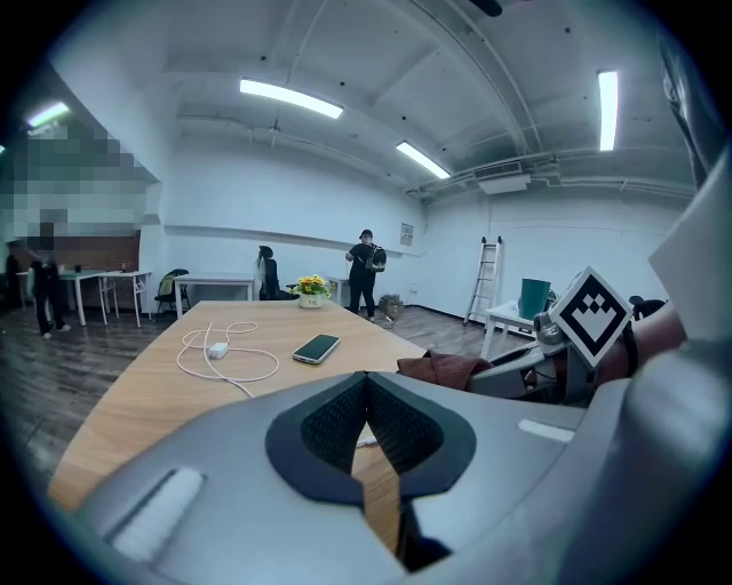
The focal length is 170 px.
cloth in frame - yes
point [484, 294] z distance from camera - 11 feet
